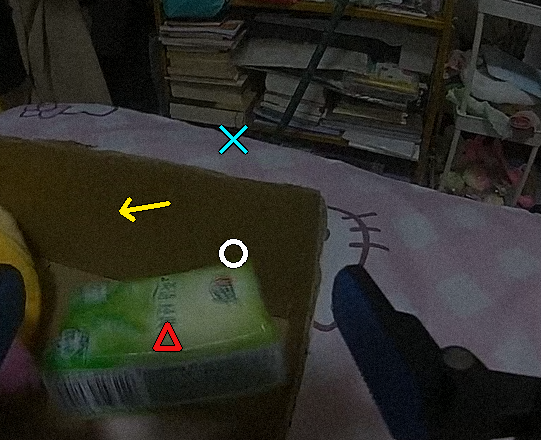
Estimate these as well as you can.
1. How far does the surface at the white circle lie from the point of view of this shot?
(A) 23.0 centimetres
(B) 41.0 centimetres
(A)
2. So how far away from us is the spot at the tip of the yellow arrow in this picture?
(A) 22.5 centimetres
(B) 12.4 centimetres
(A)
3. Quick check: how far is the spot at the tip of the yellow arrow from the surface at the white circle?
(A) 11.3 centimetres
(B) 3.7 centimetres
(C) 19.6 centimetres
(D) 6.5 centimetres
(D)
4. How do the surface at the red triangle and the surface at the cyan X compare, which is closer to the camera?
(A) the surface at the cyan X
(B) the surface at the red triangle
(B)
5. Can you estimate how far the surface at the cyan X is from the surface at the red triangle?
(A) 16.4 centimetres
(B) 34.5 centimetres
(B)
